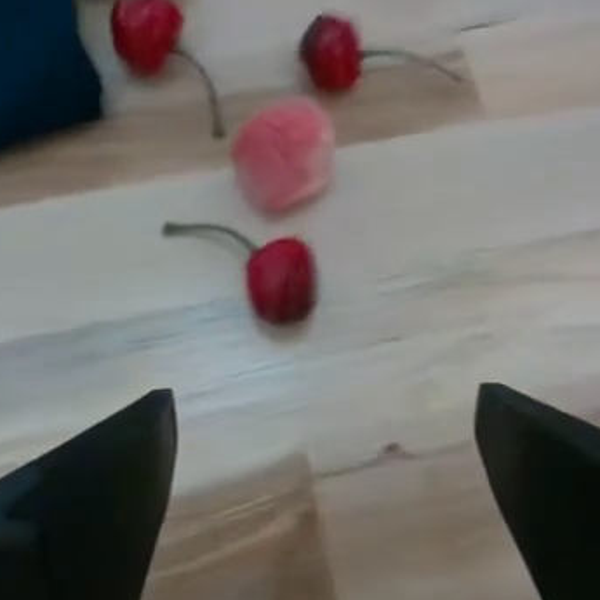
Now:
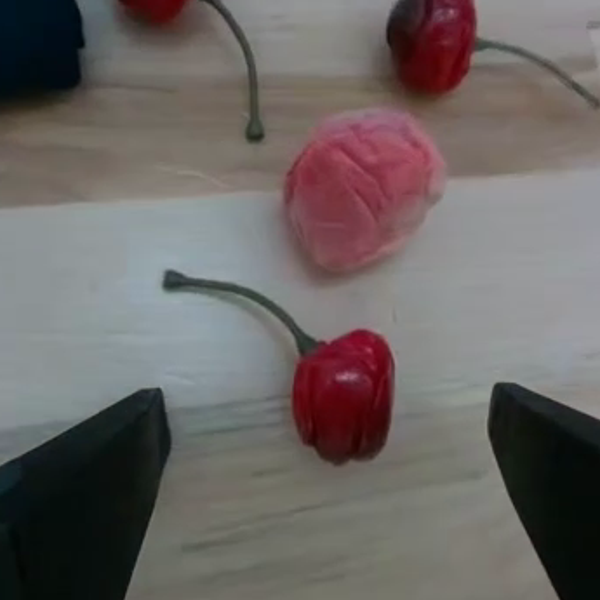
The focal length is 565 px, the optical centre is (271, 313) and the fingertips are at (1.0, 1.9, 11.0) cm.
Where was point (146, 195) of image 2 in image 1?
[150, 179]
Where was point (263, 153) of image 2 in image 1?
[225, 144]
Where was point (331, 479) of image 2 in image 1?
[284, 346]
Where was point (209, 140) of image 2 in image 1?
[189, 140]
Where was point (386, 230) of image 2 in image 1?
[300, 174]
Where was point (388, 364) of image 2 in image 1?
[305, 255]
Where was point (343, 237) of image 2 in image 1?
[275, 186]
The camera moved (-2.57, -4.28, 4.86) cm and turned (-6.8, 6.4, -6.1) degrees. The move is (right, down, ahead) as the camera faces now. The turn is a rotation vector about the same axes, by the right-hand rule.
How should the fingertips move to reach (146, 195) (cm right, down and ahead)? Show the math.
Same point in image 1: (150, 179)
Lens distortion: small
Without the rotation = (150, 179) rotated by (6.8, -6.4, 6.1) degrees = (96, 84)
Disparity in y = 84 − 195 = -111 px
Pixels from centre = 84 − 313 = -229 px
Depth = (focal length × move down − pixels from centre × move ahead) ÷ disparity = (565 × (-4.28) − (-229) × 4.86) ÷ (-111) = (-2418.2 − (-1112.94)) ÷ (-111) = -1305.26 ÷ (-111) = 11.8 cm
Right of the camera = (x − centre x) × depth ÷ focal length = (146 − 271) × 11.8 ÷ 565 = -2.6 cm
Down from the camera = (y − centre y) × depth ÷ focal length = (195 − 313) × 11.8 ÷ 565 = -2.5 cm
From the fingertips = (right, down, depth) − fingertips = (-2.6, -2.5, 11.8) − (1.0, 1.9, 11.0) = (-3.6, -4.4, 0.8) cm
Between the fingers? no
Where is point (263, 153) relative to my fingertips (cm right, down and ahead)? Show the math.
Same point in image 1: (225, 144)
Lens distortion: small
Without the rotation = (225, 144) rotated by (6.8, -6.4, 6.1) degrees = (180, 57)
Disparity in y = 57 − 153 = -96 px
Pixels from centre = 57 − 313 = -256 px
Depth = (focal length × move down − pixels from centre × move ahead) ÷ disparity = (565 × (-4.28) − (-256) × 4.86) ÷ (-96) = (-2418.2 − (-1244.16)) ÷ (-96) = -1174.04 ÷ (-96) = 12.2 cm
Right of the camera = (x − centre x) × depth ÷ focal length = (263 − 271) × 12.2 ÷ 565 = -0.2 cm
Down from the camera = (y − centre y) × depth ÷ focal length = (153 − 313) × 12.2 ÷ 565 = -3.5 cm
From the fingertips = (right, down, depth) − fingertips = (-0.2, -3.5, 12.2) − (1.0, 1.9, 11.0) = (-1.2, -5.4, 1.2) cm
Between the fingers? no
